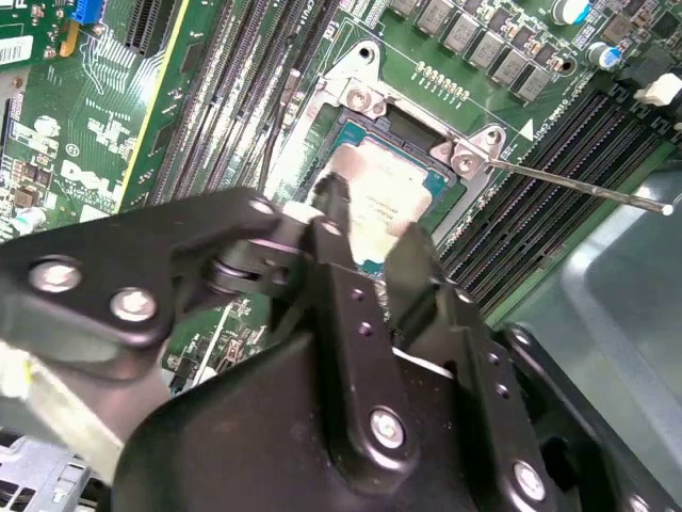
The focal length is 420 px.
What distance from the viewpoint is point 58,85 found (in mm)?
153

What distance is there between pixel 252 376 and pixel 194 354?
17.1cm

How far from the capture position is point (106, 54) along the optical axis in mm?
147

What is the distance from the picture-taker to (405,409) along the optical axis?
0.070 metres

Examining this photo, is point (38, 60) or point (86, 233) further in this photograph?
point (38, 60)

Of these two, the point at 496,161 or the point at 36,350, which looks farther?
the point at 496,161

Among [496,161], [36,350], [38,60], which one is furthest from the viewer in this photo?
[496,161]

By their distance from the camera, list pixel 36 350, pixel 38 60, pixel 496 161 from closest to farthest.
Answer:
pixel 36 350
pixel 38 60
pixel 496 161

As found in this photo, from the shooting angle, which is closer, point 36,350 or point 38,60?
point 36,350

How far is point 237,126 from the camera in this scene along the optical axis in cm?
15.7

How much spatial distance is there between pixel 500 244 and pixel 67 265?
159 millimetres

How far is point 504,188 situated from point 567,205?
1.05 inches

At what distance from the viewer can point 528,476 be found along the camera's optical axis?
0.233 feet

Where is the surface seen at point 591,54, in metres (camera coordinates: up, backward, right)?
(0.067, -0.141, 0.085)

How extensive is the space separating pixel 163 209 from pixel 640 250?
168 millimetres

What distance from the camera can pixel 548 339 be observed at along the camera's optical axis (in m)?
0.177

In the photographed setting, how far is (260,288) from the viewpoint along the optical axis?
0.112m

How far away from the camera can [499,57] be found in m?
0.142

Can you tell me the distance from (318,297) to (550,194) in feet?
0.396

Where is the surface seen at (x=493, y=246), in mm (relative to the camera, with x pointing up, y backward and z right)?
(2, -181, 66)

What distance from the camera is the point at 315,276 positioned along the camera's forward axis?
9.7 cm

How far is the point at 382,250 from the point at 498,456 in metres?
0.112

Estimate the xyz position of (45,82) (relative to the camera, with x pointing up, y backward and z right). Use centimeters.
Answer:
(6.2, -15.2, -10.8)
